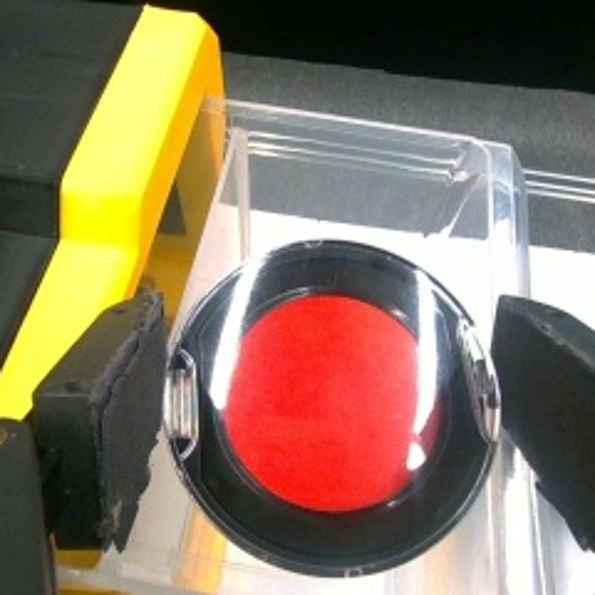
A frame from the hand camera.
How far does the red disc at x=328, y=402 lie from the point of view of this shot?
approximately 85 mm
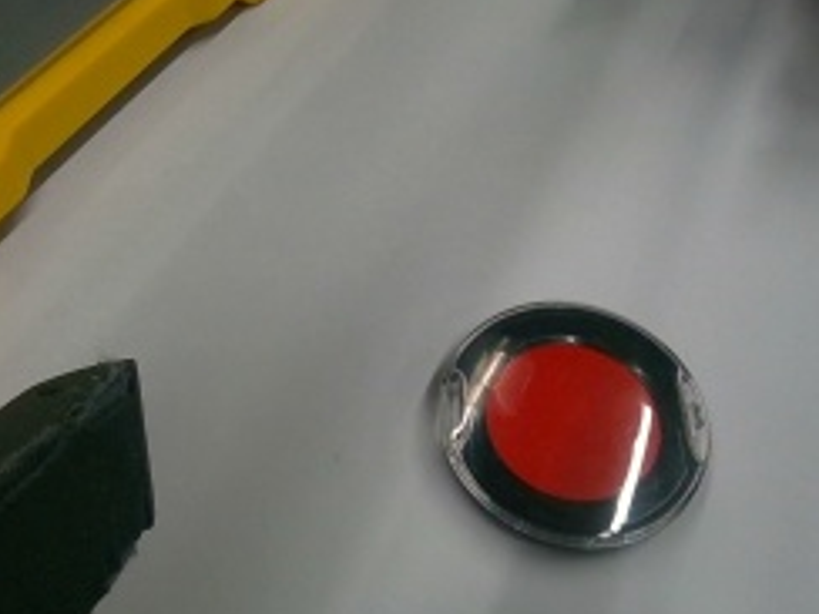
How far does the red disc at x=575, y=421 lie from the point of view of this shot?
approximately 167 mm
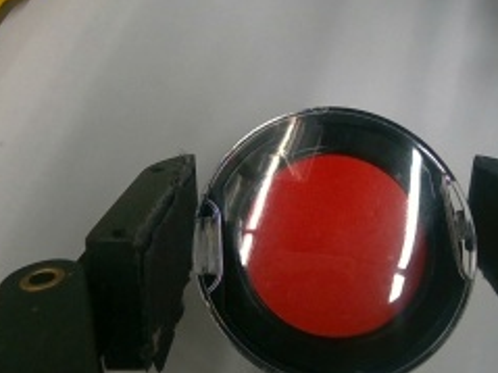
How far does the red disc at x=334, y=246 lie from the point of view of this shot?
approximately 84 mm
